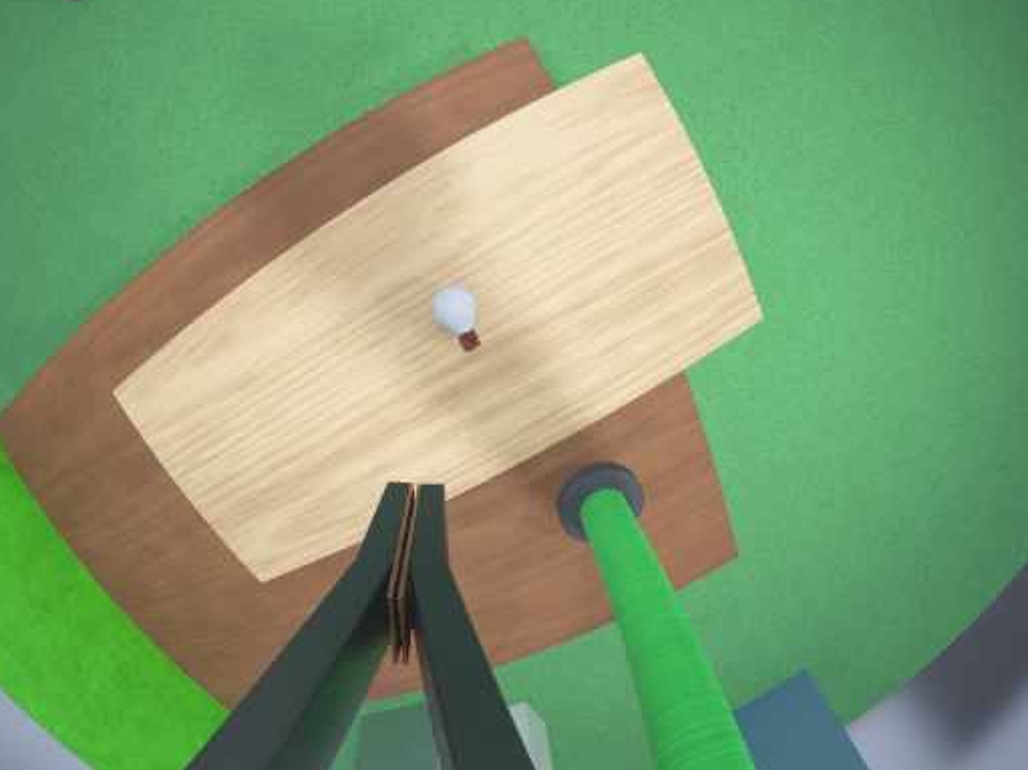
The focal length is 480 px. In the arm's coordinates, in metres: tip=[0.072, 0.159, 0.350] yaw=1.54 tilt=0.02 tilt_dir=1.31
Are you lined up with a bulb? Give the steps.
Bulb: at (457, 314)
Going straight down, the gripper lands at: (444, 306)
Offset right in the picture ≈ 0.011 m
Offset up in the picture ≈ -0.007 m
Picture right, in the arm's axes = (cos(yaw), sin(yaw)) = (cos(1.54), sin(1.54)) = (0.031, 1.000)
Picture up, in the arm's axes = (-sin(yaw), cos(yaw)) = (-1.000, 0.031)
Move = offset right * picture right + offset up * picture up = 0.011 * (0.031, 1.000) + (-0.007) * (-1.000, 0.031) = (0.007, 0.011) m
Goal = tip + move = (0.072, 0.159) + (0.007, 0.011) = (0.079, 0.170) m
Distance to move = sqrt(0.007^2 + 0.011^2) = 0.013 m
Lined up (within 0.02 m)? 0.013 < 0.02, so yes
